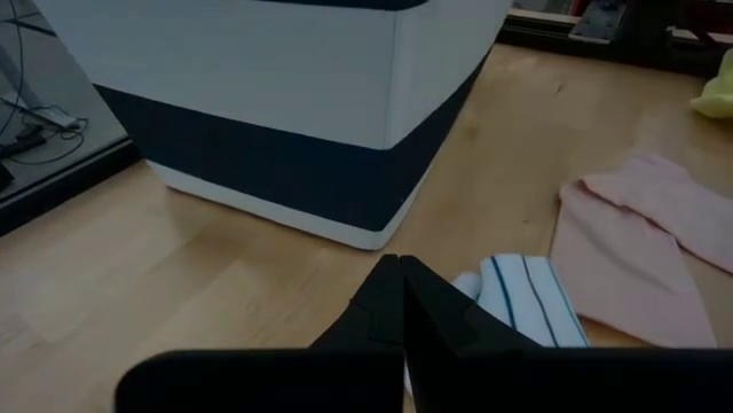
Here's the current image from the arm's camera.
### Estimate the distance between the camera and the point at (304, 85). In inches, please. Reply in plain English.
The distance between the camera and the point at (304, 85) comes out to 6.8 in.

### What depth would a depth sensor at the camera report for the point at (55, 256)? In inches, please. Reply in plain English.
The distance from the camera to the point at (55, 256) is 10.2 in.

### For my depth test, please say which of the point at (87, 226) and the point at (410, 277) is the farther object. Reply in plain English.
Comparing the point at (87, 226) with the point at (410, 277), the object at greater depth is the point at (87, 226).

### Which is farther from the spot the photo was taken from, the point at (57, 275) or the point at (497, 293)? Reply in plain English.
Of the point at (57, 275) and the point at (497, 293), the one with the larger depth is the point at (57, 275).

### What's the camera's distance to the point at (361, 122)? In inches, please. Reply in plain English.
Looking through the camera, the point at (361, 122) is about 6.9 in away.

